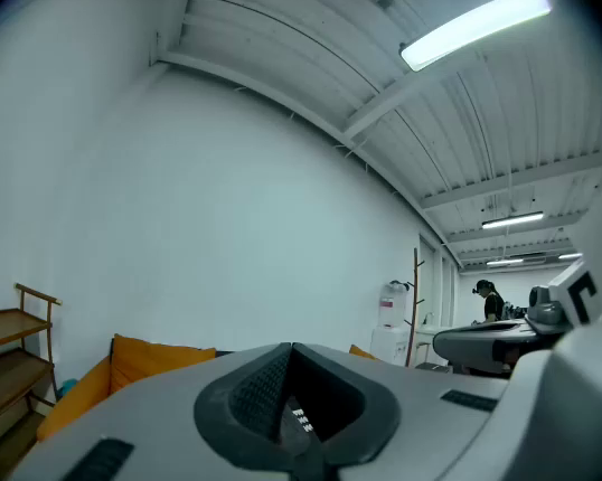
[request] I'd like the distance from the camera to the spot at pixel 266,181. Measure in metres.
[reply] Around 1.250 metres
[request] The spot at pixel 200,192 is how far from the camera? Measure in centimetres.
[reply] Around 96.5 centimetres
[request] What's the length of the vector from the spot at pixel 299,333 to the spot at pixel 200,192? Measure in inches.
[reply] Around 46.7 inches
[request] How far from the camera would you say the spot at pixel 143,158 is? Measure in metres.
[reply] Around 0.788 metres
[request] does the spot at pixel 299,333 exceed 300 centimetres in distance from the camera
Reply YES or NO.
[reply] NO
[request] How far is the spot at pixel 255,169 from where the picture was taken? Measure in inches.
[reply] Around 48.1 inches
